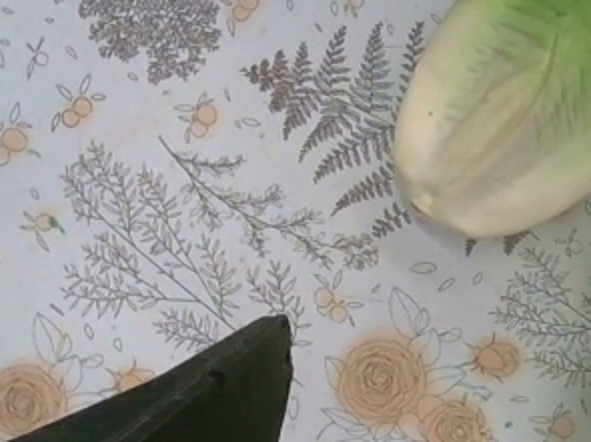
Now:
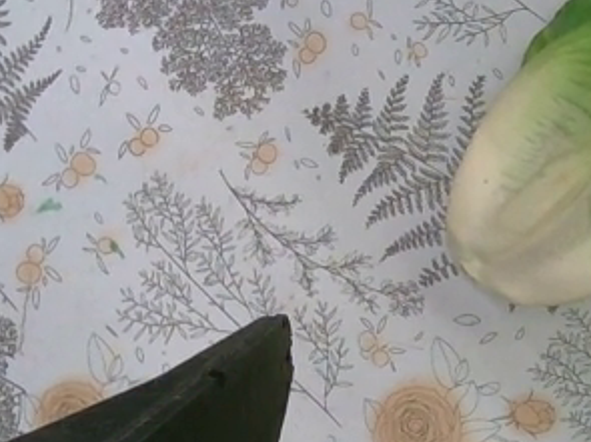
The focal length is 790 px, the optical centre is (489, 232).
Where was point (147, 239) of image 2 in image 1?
[87, 211]
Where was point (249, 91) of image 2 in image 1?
[183, 53]
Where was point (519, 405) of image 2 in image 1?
[483, 349]
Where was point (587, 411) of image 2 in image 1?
[552, 349]
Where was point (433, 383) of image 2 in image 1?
[394, 334]
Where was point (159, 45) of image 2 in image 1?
[86, 12]
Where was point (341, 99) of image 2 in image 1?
[279, 54]
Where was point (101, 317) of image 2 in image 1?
[44, 295]
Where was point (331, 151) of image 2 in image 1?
[273, 108]
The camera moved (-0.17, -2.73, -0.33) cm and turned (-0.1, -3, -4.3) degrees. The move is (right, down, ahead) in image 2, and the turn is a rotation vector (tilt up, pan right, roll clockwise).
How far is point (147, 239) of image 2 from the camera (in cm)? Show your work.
In image 1: (87, 211)
Lens distortion: small
Without the rotation = (87, 211) rotated by (0.1, 3, 4.3) degrees = (140, 182)
Shift in y = 182 − 239 = -57 px
Pixels from centre = 182 − 232 = -50 px
Depth = (focal length × move down − pixels from centre × move ahead) ÷ shift = (790 × (-2.73) − (-50) × (-0.33)) ÷ (-57) = (-2156.7 − 16.5) ÷ (-57) = -2173.2 ÷ (-57) = 38.1 cm
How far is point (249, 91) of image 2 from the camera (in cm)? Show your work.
In image 1: (183, 53)
Lens distortion: small
Without the rotation = (183, 53) rotated by (0.1, 3, 4.3) degrees = (243, 34)
Shift in y = 34 − 91 = -57 px
Pixels from centre = 34 − 232 = -198 px
Depth = (focal length × move down − pixels from centre × move ahead) ÷ shift = (790 × (-2.73) − (-198) × (-0.33)) ÷ (-57) = (-2156.7 − 65.34) ÷ (-57) = -2222.04 ÷ (-57) = 39.0 cm
